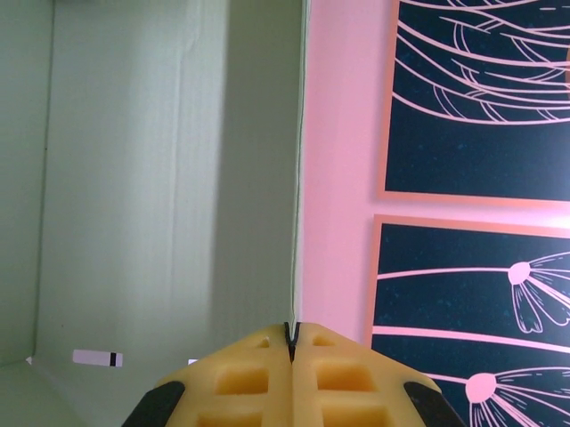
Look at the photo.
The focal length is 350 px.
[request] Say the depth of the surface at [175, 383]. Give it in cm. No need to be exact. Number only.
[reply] 6
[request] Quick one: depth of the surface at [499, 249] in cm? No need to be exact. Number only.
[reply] 43
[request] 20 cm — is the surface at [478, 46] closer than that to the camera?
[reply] nope
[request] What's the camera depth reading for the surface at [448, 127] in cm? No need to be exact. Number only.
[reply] 45
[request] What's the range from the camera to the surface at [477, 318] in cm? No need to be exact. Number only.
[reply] 43
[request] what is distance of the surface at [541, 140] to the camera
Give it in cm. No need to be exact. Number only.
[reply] 42
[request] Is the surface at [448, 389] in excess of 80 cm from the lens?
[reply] nope
